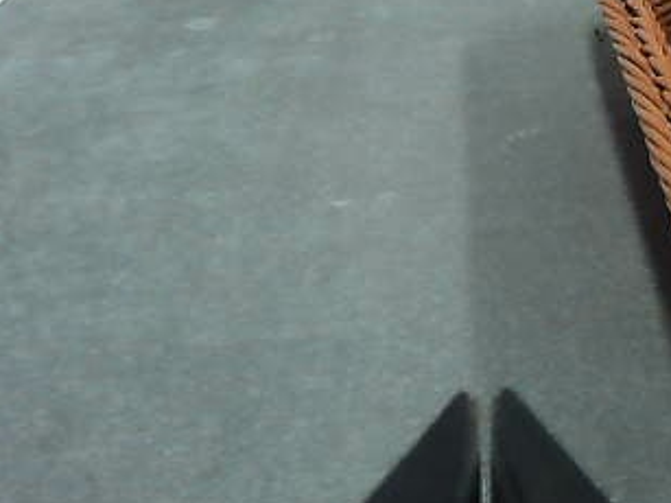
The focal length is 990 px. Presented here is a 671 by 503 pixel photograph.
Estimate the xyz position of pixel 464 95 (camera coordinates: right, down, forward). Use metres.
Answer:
(0.056, -0.069, 0.433)

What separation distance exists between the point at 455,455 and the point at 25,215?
339 millimetres

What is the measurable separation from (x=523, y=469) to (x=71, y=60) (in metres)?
0.474

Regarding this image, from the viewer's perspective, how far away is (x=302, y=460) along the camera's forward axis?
283 millimetres

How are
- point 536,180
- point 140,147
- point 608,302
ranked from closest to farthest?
point 608,302
point 536,180
point 140,147

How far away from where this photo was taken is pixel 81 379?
0.328m

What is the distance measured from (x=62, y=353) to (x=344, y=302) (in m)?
0.091

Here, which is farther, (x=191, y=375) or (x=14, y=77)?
(x=14, y=77)

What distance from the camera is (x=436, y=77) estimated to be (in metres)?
0.451

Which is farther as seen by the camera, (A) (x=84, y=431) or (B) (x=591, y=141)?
(B) (x=591, y=141)

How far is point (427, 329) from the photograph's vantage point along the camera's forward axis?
31.5 centimetres

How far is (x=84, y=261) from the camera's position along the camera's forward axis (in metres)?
0.381

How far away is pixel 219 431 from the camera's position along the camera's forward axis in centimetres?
29.8

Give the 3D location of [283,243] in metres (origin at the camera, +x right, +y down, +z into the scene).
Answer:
(-0.019, -0.003, 0.367)

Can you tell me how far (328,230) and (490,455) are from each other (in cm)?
12.8

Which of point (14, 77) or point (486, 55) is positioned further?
point (14, 77)

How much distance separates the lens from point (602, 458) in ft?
0.854

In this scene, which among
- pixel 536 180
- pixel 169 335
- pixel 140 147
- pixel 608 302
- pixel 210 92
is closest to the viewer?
pixel 608 302

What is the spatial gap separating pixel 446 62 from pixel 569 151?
0.335 feet

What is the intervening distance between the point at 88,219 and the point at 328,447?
6.47 inches

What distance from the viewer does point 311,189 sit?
1.288ft

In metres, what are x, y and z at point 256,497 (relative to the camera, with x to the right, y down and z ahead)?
(-0.020, 0.065, 0.275)

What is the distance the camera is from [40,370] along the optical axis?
0.335 m
